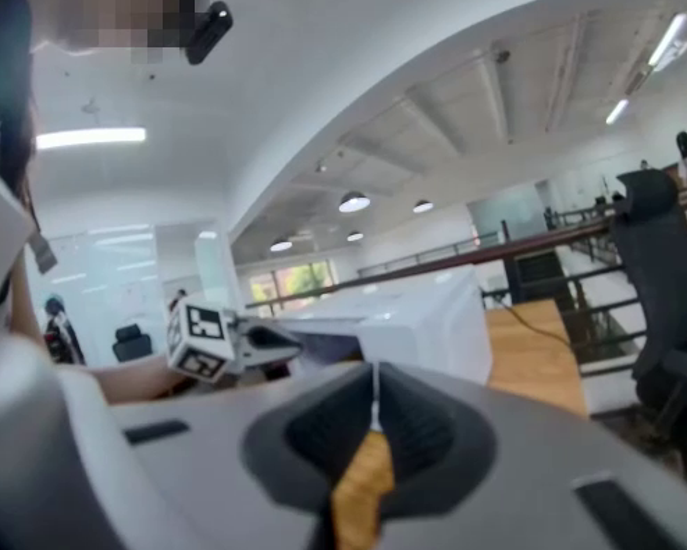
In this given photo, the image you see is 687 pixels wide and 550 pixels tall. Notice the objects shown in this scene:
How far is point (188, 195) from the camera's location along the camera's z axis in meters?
2.76

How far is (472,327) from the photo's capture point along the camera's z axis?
1.029 ft

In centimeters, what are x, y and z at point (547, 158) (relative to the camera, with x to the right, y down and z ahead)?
(496.4, -289.6, 329.4)

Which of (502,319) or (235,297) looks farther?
(235,297)

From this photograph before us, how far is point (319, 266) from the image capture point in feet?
19.91

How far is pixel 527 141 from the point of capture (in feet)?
11.51

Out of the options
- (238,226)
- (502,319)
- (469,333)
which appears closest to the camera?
(469,333)

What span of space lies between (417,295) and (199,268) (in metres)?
4.41

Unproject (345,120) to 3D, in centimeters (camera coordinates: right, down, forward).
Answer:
(-1.3, -110.4, 129.5)

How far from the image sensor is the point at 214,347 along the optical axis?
244 millimetres

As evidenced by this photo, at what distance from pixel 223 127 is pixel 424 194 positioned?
16.525 ft

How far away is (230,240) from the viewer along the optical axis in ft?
10.89

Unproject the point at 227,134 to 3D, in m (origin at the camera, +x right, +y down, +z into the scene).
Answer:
(-1.872, -2.133, 2.725)

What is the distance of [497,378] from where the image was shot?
1.179 ft

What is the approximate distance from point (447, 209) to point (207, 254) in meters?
5.55

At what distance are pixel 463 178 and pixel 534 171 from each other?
1.90 meters

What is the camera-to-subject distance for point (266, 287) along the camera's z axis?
5443 mm

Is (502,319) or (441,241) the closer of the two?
(502,319)

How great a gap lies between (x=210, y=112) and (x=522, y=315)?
374.9cm

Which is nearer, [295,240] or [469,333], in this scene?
[469,333]

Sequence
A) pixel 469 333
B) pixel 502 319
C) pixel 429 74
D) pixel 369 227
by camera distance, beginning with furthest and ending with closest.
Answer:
pixel 369 227, pixel 429 74, pixel 502 319, pixel 469 333

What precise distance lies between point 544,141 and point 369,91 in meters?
5.70

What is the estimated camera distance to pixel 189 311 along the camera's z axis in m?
0.25
